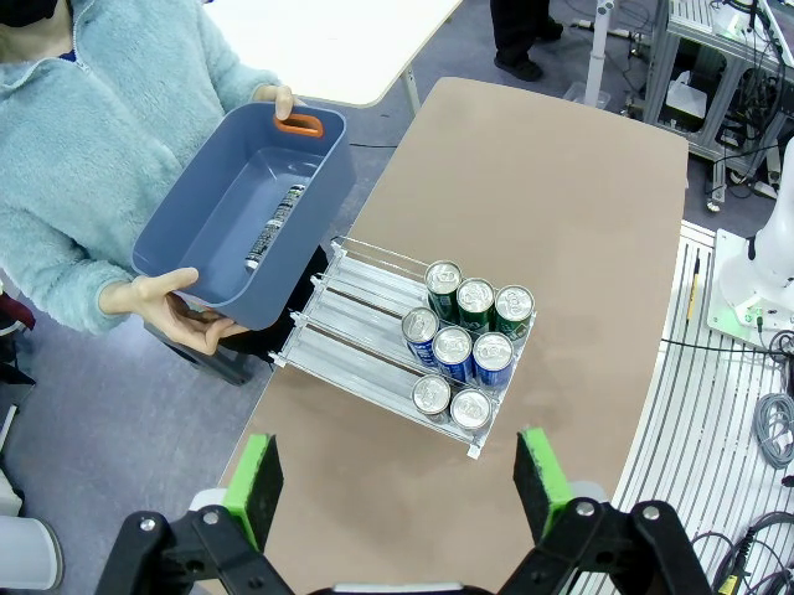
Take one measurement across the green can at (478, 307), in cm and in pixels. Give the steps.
Actual span ≈ 4.6 cm
Endpoints: (458, 307), (493, 307)
Span in pixels = 493 − 458 = 35 px
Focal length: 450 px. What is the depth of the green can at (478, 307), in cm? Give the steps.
Distance from the camera = focal length × actual span ÷ span in pixels = 450 × 4.6 ÷ 35 = 59.1 cm
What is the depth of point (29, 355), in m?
2.052
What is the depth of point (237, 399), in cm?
172.1
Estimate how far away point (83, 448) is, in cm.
173.4
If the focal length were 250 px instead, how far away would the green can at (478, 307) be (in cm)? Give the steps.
Distance from the camera = focal length × actual span ÷ span in pixels = 250 × 4.6 ÷ 35 = 32.9 cm
